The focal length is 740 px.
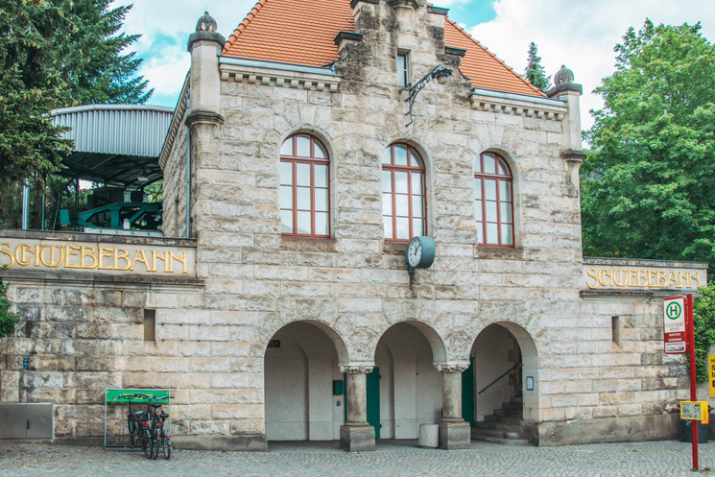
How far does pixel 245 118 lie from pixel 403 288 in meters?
5.25

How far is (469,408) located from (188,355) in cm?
905

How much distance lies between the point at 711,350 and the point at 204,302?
13281mm

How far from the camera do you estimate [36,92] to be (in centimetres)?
1399

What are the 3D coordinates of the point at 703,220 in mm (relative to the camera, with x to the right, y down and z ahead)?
(11151, -589, 23942)

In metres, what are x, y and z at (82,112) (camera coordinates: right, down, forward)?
(-9.06, -4.13, 24.33)

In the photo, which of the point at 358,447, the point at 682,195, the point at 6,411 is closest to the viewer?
the point at 6,411

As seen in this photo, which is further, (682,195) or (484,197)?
(682,195)

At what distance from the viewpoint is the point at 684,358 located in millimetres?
19734

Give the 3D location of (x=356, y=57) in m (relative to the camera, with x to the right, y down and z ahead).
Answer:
(-0.02, -4.29, 17.53)

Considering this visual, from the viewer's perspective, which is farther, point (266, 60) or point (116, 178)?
point (116, 178)

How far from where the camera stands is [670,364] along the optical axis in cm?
1954

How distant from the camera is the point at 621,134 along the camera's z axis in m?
25.3

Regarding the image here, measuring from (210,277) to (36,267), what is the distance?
3370 mm

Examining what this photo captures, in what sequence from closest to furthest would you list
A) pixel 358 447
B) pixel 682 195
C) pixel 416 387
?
pixel 358 447 < pixel 416 387 < pixel 682 195

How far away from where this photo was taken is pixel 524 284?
18311mm

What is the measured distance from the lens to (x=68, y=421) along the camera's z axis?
46.1 ft

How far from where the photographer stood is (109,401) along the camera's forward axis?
14.2 m

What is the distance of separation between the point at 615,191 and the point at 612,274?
23.6 ft

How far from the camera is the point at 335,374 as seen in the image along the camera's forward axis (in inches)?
766

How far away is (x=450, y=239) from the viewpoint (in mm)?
17773

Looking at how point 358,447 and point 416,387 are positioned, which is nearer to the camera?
point 358,447

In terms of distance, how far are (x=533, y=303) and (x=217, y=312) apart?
780cm
